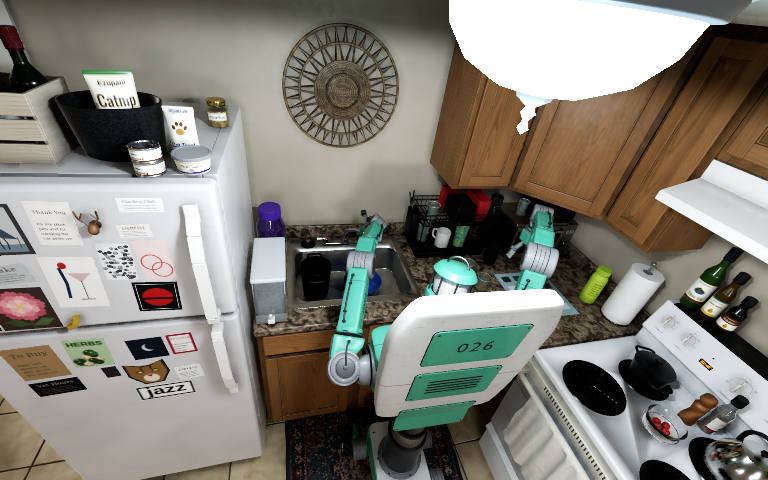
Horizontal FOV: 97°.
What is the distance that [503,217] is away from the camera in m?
1.942

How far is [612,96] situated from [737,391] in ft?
3.784

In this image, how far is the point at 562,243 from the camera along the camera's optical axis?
1.979 meters

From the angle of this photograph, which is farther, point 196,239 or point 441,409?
point 441,409

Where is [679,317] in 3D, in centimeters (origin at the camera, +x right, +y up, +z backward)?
(121.6, -31.9, -139.4)

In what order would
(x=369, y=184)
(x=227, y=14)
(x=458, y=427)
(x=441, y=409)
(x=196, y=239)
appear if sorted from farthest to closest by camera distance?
(x=458, y=427), (x=369, y=184), (x=227, y=14), (x=441, y=409), (x=196, y=239)

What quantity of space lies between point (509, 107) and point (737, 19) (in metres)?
0.655

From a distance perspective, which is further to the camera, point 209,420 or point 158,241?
point 209,420

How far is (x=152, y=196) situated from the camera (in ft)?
2.719

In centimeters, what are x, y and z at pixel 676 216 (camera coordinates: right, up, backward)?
(107.3, 8.6, -124.2)

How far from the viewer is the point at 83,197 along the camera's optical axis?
31.20 inches

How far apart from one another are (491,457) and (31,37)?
2674 millimetres

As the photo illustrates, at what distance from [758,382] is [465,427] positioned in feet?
4.486

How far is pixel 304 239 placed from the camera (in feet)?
6.168

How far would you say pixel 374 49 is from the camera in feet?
4.717

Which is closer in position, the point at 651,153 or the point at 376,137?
the point at 651,153

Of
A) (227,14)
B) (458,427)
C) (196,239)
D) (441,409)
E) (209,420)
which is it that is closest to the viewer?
(196,239)

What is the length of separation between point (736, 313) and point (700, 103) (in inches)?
30.43

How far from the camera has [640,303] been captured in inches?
60.97

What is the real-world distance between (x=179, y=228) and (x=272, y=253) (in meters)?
0.499

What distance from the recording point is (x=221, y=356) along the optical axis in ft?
3.767

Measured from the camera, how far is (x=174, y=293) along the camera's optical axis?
1.012 m

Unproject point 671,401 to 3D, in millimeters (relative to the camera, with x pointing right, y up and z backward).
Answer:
(1140, -641, -1344)
